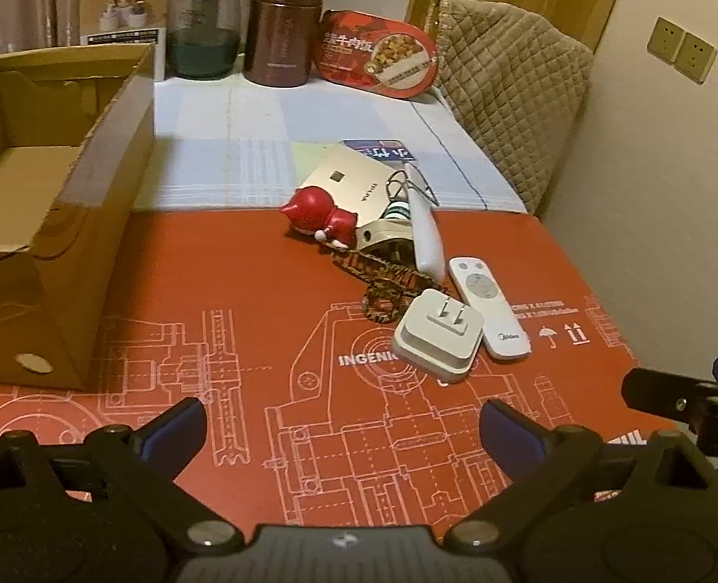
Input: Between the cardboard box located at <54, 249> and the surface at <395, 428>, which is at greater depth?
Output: The surface at <395, 428>.
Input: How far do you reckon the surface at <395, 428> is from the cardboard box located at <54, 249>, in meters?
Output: 0.245 meters.
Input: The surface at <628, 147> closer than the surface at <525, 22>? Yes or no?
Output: No.
